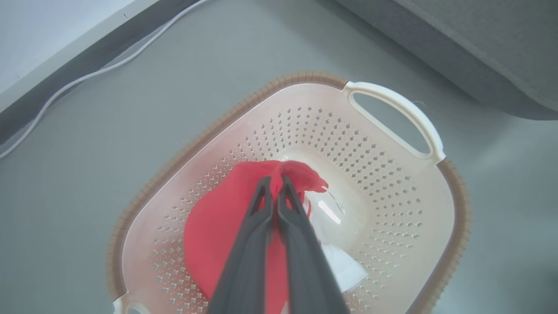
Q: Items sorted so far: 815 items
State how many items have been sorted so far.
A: 815 items
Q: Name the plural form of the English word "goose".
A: The plural of "goose" is "geese".
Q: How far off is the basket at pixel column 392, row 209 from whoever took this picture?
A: roughly 24.9cm
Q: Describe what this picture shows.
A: A dark two-fingered gripper is holding a piece of red fabric over a pale perforated basket on a grey floor, with something white also in the basket.
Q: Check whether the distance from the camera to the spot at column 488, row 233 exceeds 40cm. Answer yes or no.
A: no
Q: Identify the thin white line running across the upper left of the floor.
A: It looks like a white cable or cord.
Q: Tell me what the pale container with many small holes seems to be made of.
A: It seems to be made of plastic.
